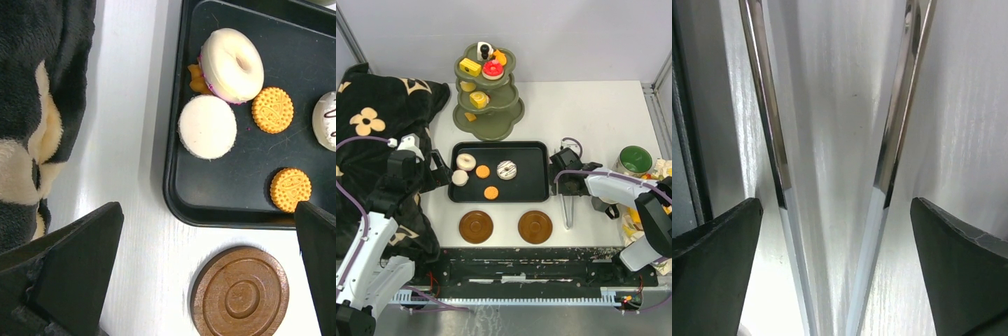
**Question:** From point <21, 276>, how far is point <110, 153>? In millimeters, please. Digits only.
**Answer:** 214

**Question:** Depth reading at point <46, 312>? In millimeters, please. Digits only.
**Answer:** 84

**Question:** What is the distance between point <35, 26> and point <46, 312>, measured point to point? In millimeters, please. Digits only.
**Answer:** 145

**Question:** Estimate the real-world distance between point <187, 203> and point <17, 97>. In millimeters, please. Digits only.
**Answer:** 181

**Question:** Which one is more distant from the lens: point <17, 97> or point <187, 203>?
**Answer:** point <187, 203>

**Question:** Along the viewing direction, how far away is point <110, 153>? In millimeters, please. Digits only.
**Answer:** 284

